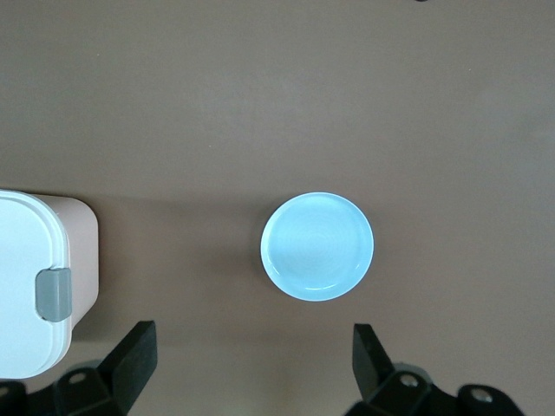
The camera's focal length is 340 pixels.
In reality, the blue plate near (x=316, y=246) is 18 cm wide.
